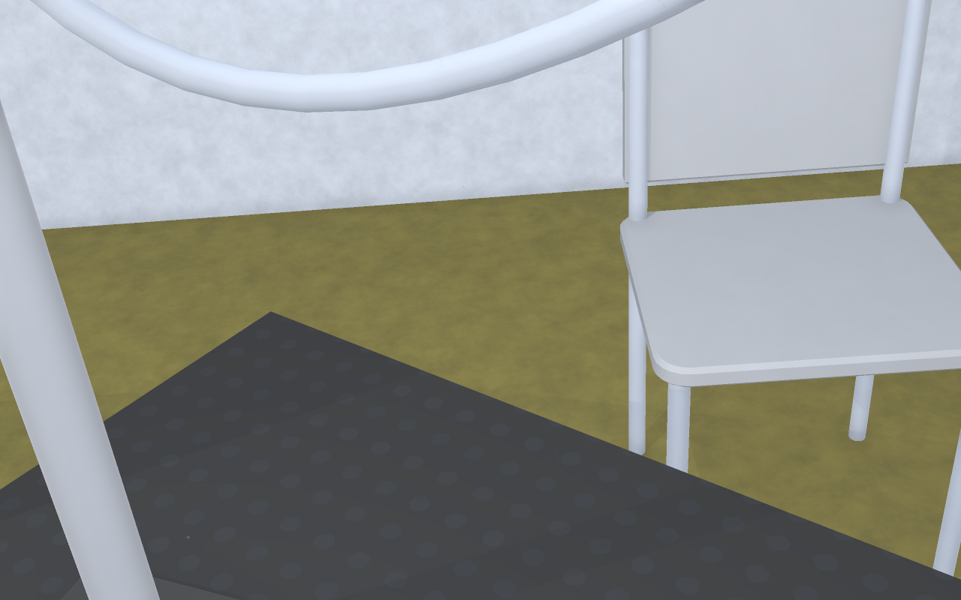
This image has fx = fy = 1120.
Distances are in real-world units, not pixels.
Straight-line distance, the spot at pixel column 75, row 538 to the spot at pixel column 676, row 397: 1023 millimetres.
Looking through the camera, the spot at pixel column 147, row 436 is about 671 millimetres away.
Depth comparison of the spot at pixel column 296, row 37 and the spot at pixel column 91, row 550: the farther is the spot at pixel column 296, row 37.
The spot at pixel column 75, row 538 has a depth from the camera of 451 millimetres.
